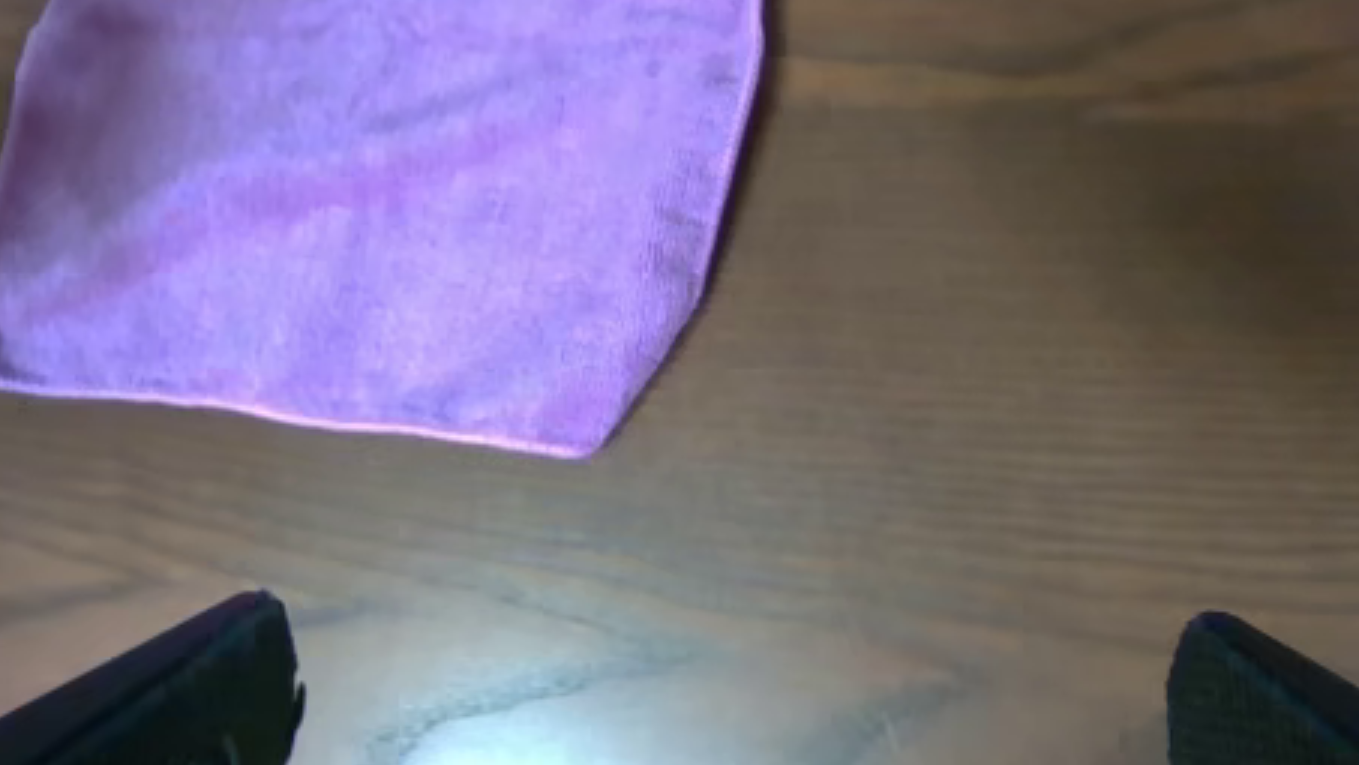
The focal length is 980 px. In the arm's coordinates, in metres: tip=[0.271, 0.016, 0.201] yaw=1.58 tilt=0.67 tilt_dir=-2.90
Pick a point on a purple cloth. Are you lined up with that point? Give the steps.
Purple cloth: pixel (385, 79)
Where the gripper would land if lowered vertically: (853, 593)
Gap right in the picture ≈ -0.165 m
Gap up in the picture ≈ 0.180 m
Picture right, in the arm's axes = (cos(yaw), sin(yaw)) = (cos(1.58), sin(1.58)) = (-0.009, 1.000)
Picture up, in the arm's axes = (-sin(yaw), cos(yaw)) = (-1.000, -0.009)
Move = gap right × picture right + gap up × picture up = -0.165 × (-0.009, 1.000) + 0.180 × (-1.000, -0.009) = (-0.179, -0.167) m
New position = tip + move = (0.271, 0.016) + (-0.179, -0.167) = (0.092, -0.151) m
Distance to move = √((-0.179)² + (-0.167)²) = 0.245 m
Lined up (within 0.02 m)? 0.245 ≥ 0.02, so no
